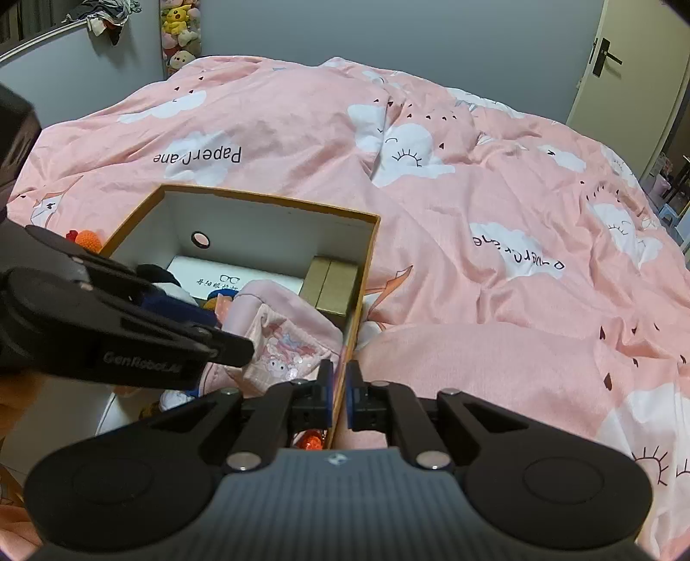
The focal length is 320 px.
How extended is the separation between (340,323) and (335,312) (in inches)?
0.43

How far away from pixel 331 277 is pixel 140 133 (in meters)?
0.439

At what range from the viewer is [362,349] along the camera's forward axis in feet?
0.880

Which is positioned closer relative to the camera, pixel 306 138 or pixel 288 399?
pixel 288 399

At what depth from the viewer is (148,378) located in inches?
4.29

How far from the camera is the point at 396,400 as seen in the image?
8.6cm

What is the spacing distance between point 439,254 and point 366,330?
0.129 m

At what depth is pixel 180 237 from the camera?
11.99 inches

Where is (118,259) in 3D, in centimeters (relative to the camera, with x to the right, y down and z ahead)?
(-18.5, -2.7, 22.0)

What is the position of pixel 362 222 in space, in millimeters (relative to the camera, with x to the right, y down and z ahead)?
(17, -57, 259)

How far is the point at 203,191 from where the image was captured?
10.23 inches

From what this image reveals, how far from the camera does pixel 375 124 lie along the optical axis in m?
0.461

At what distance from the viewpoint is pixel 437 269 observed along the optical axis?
334 millimetres

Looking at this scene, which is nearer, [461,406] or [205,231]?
[461,406]

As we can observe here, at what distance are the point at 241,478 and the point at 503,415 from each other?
65mm

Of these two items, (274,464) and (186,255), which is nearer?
(274,464)

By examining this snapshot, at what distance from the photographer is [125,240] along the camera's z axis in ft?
0.735

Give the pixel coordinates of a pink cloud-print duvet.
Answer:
(495, 207)
